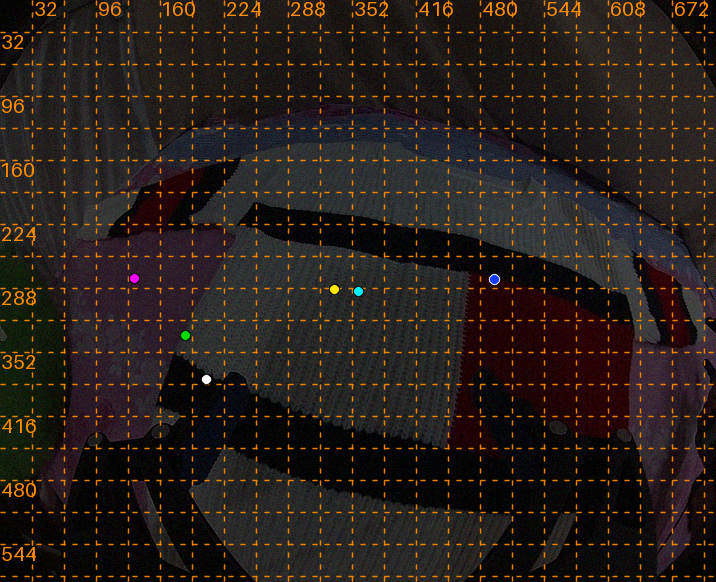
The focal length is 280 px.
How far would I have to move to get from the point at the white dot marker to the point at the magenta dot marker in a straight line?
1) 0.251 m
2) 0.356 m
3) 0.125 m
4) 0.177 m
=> 4
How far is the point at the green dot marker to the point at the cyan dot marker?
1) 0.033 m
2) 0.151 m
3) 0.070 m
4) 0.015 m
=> 2
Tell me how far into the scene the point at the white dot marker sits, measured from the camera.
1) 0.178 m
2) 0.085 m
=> 1
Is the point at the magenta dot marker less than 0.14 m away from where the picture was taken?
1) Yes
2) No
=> 2
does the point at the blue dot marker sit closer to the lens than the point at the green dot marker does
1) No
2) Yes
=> 1
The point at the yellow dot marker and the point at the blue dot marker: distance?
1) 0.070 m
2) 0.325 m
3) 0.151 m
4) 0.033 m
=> 3
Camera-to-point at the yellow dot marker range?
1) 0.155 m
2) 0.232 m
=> 2
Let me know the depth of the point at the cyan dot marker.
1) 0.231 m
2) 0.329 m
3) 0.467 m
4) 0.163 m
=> 1
